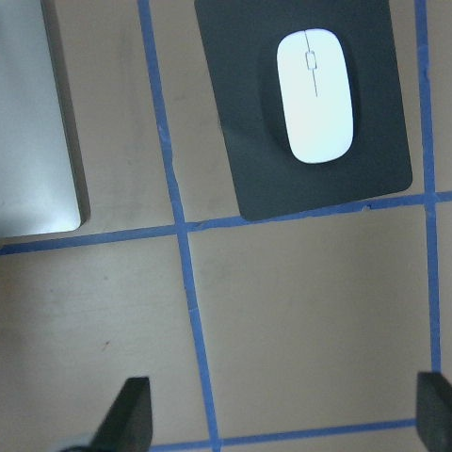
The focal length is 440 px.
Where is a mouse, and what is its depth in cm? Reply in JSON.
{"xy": [310, 58], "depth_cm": 36.4}
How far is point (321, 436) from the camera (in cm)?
46.8
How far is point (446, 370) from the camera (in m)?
0.451
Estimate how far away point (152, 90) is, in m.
0.389
